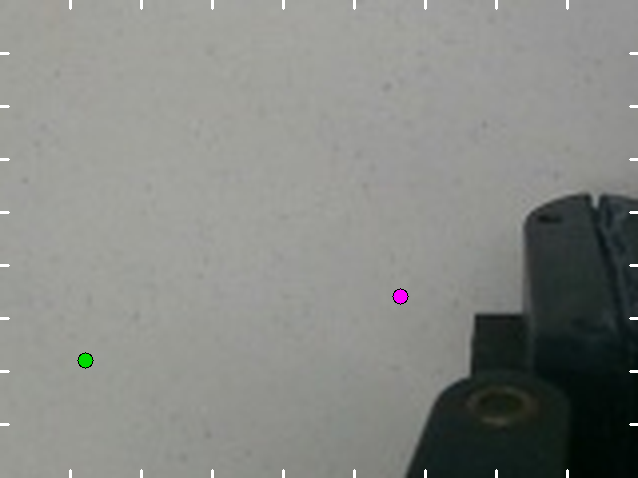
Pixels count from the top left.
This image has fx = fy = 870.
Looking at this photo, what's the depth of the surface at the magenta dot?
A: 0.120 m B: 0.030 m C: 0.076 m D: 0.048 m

A

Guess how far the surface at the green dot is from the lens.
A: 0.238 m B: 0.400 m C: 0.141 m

C

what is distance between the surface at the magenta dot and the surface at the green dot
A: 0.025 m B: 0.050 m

B

